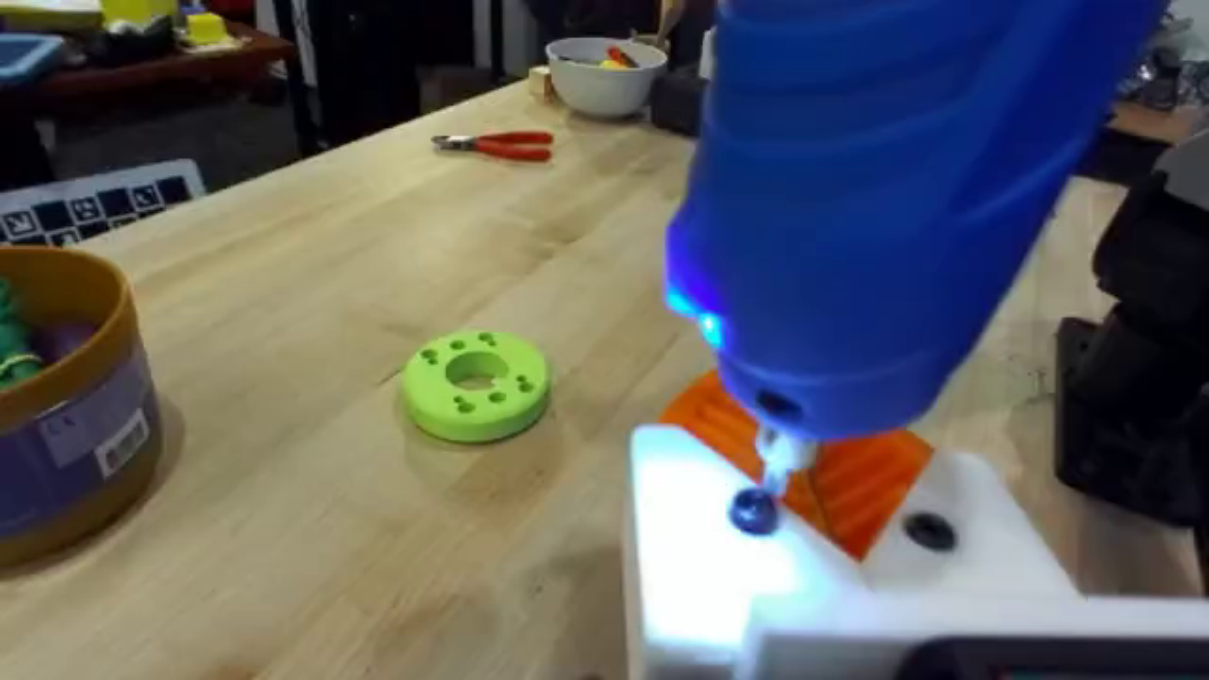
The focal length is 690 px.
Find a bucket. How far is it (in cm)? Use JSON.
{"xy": [68, 408], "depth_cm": 28.8}
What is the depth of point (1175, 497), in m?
0.39
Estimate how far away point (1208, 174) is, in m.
0.34
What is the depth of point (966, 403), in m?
0.46
